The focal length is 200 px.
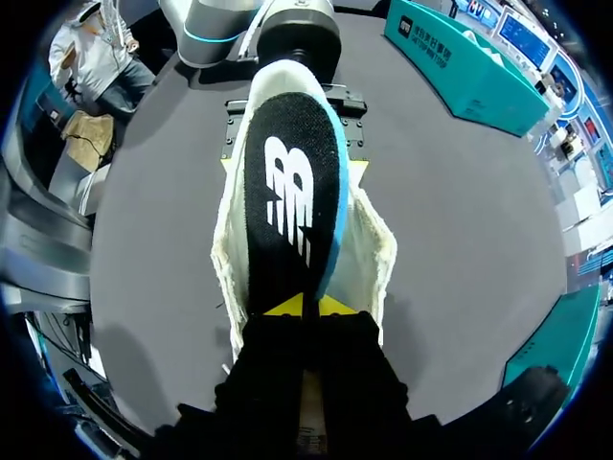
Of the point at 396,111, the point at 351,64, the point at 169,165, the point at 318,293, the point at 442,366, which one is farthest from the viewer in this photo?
the point at 351,64

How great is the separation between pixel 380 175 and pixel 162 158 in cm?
28.6

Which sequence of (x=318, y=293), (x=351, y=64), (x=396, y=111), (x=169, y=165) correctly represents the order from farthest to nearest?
(x=351, y=64) → (x=396, y=111) → (x=169, y=165) → (x=318, y=293)

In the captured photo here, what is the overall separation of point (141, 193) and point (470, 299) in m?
0.433

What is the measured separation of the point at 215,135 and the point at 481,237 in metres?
0.366

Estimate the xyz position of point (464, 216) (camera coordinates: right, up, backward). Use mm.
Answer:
(187, 6, -197)

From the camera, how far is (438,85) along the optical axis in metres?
0.262

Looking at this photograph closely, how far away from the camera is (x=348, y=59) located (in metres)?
0.293

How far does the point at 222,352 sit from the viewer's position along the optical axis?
150 millimetres

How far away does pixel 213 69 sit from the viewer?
0.947 ft

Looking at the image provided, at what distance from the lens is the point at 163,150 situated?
0.222m

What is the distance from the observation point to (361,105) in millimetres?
162

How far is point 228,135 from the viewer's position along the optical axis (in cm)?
15.8

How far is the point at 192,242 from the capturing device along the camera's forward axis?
0.184 metres

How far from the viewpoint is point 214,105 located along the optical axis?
0.247 meters

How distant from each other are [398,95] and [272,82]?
26.4 centimetres

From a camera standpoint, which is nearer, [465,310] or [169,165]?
[465,310]

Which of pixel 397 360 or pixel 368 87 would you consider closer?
pixel 397 360

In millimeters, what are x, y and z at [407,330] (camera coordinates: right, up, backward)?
(93, -105, -159)

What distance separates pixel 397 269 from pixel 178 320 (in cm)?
22.6

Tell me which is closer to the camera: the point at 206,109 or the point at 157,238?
the point at 157,238

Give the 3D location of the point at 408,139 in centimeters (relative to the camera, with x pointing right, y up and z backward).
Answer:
(12.7, 10.7, -22.9)

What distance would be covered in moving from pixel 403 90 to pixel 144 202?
428mm
